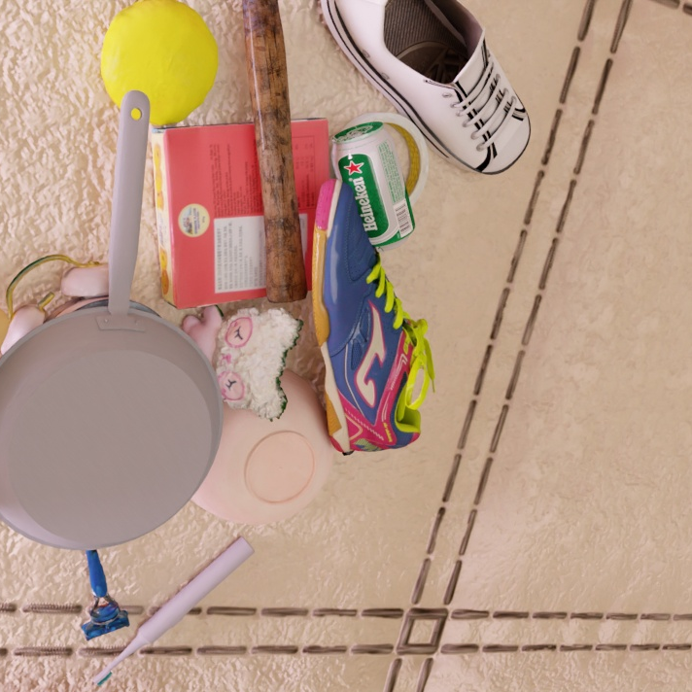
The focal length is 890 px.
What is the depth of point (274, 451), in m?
0.75
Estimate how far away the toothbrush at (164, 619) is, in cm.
82.5
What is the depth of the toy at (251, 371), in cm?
73.6
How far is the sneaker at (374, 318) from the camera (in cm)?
73.5
